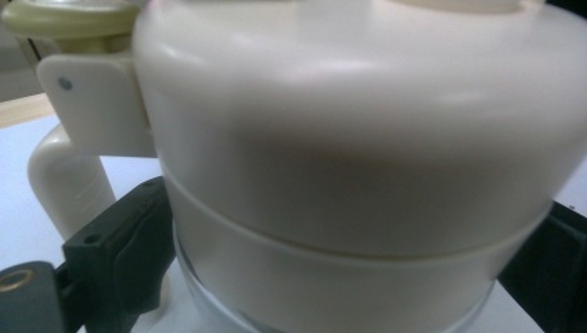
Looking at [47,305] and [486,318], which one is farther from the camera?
[486,318]

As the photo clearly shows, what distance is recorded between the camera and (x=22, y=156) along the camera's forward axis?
0.188m

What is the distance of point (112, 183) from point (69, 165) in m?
0.111

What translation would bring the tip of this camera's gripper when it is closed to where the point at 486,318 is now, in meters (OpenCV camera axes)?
(0.070, 0.057, 0.011)

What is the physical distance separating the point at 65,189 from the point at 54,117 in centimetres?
19.5

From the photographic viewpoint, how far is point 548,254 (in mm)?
62

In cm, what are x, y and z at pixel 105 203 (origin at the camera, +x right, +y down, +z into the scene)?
(-5.0, 1.0, 8.0)

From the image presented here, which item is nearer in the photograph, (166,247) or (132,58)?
(132,58)

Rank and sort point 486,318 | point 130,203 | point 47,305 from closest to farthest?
point 47,305 < point 130,203 < point 486,318

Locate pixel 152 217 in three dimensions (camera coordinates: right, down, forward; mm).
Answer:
(-33, 12, 71)

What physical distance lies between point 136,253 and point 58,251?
0.341 ft

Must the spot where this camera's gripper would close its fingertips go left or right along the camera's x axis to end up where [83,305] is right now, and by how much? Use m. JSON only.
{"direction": "left", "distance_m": 0.052}

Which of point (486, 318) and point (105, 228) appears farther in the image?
point (486, 318)

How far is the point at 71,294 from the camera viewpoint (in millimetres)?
56

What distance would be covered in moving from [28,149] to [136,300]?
7.51 inches

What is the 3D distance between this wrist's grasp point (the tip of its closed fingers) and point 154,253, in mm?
62

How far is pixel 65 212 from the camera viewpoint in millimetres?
81

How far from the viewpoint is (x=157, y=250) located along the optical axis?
0.073 m

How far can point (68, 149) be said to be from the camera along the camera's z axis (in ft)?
0.225

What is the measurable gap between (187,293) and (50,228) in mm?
81

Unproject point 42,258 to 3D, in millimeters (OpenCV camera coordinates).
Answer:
(-112, 42, 134)

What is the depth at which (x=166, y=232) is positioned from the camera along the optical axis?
0.250 ft

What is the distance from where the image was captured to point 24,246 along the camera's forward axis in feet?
0.452

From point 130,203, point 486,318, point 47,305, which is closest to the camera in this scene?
point 47,305

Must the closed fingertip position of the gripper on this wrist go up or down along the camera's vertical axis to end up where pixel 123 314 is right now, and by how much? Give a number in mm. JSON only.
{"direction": "down", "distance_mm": 25}

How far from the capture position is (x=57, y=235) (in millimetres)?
143

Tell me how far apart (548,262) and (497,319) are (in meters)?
0.081
